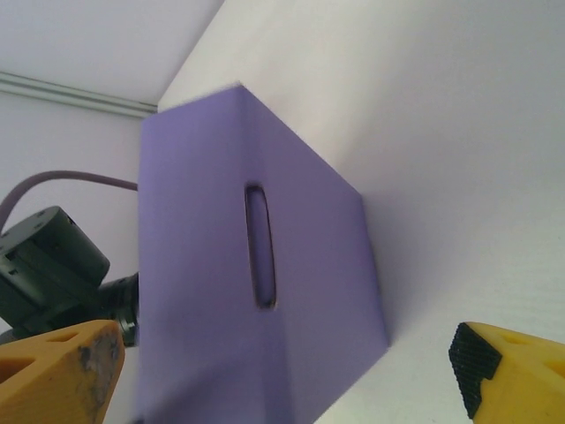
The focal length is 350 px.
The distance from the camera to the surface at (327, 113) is 0.275 m.
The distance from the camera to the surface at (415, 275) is 0.200 m.
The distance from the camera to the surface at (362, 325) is 0.176 m.
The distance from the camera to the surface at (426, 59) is 0.200 m.
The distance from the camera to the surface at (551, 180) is 0.145 m.
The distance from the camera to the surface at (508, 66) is 0.162 m.
